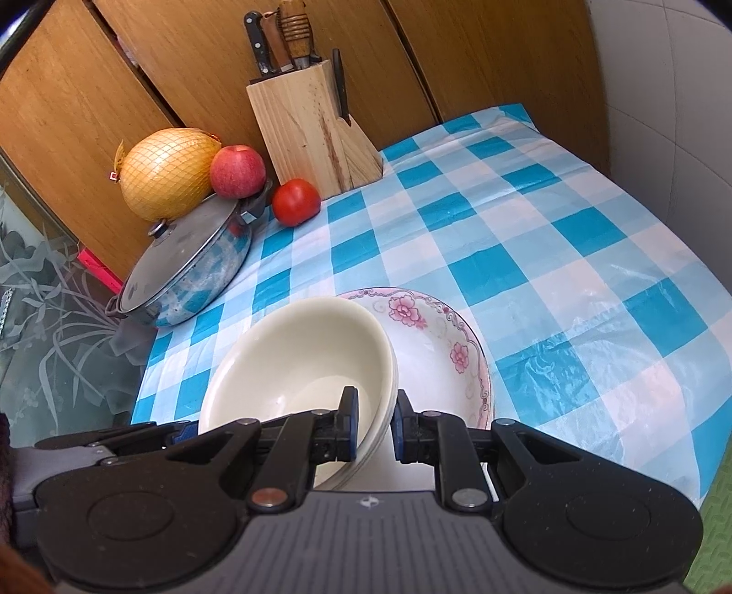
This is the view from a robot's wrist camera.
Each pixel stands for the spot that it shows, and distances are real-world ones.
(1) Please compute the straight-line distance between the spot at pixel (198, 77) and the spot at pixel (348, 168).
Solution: My estimate is 296 millimetres.
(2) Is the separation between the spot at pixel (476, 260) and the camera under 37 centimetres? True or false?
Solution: true
